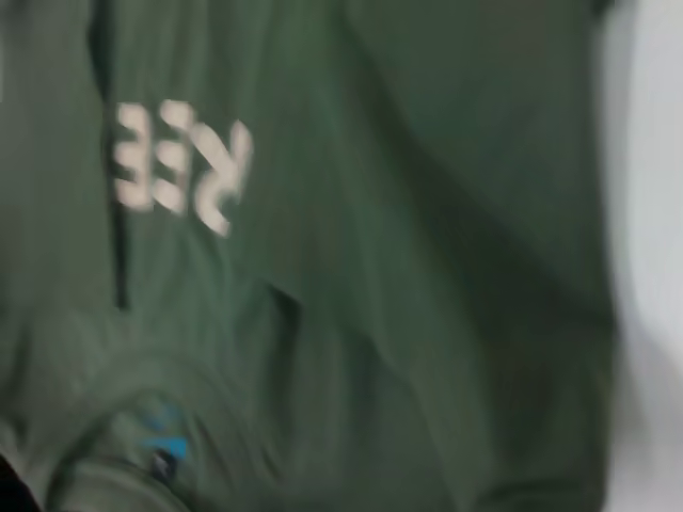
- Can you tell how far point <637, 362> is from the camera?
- Roughly 19 cm from the viewpoint.
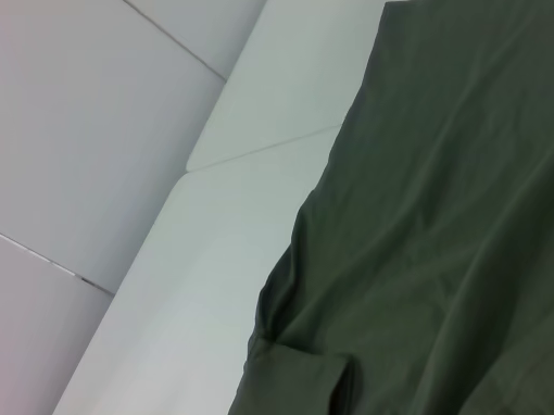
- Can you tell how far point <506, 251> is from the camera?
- Roughly 40 cm from the viewpoint.
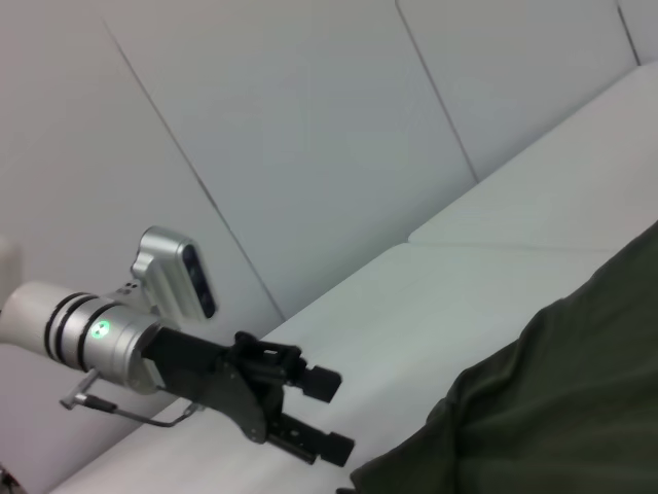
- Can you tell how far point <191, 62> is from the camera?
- Roughly 85 cm from the viewpoint.
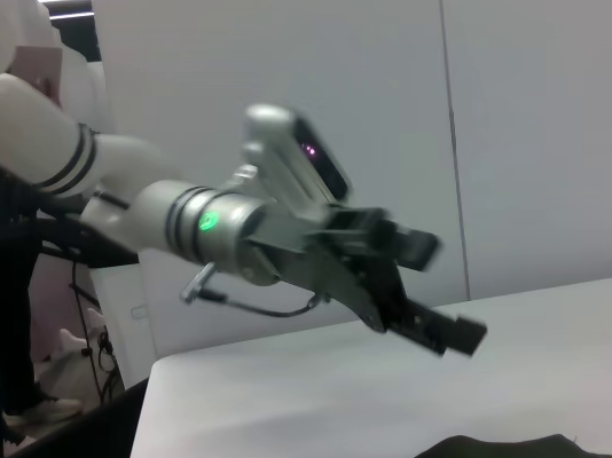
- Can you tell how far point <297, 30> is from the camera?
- Roughly 80 cm from the viewpoint.
